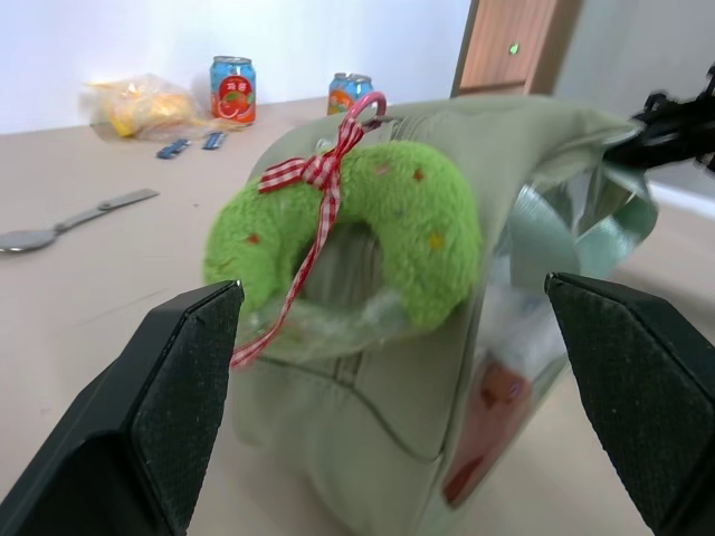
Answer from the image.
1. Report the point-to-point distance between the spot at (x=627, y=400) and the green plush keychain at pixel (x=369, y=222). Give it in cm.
7.0cm
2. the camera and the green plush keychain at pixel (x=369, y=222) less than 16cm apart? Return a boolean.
true
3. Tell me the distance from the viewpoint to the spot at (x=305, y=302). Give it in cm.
13.0cm
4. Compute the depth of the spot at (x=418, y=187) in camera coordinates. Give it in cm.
10.8cm
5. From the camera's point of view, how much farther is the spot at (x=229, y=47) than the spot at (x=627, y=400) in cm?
58.7cm
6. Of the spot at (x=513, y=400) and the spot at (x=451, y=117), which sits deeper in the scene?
the spot at (x=513, y=400)
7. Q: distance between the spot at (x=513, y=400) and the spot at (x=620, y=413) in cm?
8.6cm
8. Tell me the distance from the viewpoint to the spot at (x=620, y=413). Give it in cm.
7.6cm
